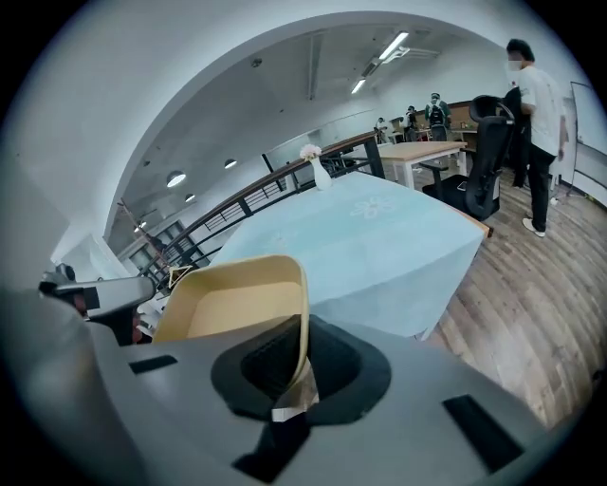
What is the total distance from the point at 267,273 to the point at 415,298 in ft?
1.053

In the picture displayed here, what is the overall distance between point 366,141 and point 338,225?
3.355 feet

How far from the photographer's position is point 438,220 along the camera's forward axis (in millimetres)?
266

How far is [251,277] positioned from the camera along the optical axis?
0.158 meters

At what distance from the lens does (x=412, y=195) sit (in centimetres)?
40.0

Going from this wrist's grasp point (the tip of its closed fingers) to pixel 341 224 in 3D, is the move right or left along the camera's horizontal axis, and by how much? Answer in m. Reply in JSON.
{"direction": "right", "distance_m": 0.120}

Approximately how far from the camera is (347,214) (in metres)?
0.484

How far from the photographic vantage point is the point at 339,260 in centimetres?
32.0

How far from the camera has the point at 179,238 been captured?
1465 mm

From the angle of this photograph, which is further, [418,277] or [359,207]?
[359,207]

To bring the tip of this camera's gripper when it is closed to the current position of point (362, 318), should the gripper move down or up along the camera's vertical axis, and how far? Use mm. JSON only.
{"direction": "down", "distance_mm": 112}

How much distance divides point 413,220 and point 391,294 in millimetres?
197

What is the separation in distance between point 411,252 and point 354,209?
28.6cm

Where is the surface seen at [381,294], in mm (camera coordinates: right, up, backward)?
(147, -94, -252)

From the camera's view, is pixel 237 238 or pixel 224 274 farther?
pixel 237 238

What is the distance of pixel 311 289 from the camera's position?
0.290 metres

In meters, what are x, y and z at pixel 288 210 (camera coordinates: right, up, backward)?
(-0.100, 0.211, -0.830)

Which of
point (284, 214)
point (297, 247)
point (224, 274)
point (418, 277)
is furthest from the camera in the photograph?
point (284, 214)

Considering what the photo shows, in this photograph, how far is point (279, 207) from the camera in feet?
3.259

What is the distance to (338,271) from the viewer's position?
294 mm

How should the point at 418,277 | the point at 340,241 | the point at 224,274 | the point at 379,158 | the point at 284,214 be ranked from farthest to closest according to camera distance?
the point at 379,158
the point at 284,214
the point at 340,241
the point at 418,277
the point at 224,274

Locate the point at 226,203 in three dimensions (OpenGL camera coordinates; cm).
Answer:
(-76.6, 40.9, -125.6)

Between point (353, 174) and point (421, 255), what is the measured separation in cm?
88.7

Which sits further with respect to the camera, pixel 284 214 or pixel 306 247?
pixel 284 214

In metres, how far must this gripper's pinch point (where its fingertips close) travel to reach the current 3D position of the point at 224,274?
0.107

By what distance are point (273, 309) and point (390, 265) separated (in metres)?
0.221

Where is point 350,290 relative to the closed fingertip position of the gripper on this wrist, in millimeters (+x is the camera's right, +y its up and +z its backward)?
(88, -28, -142)
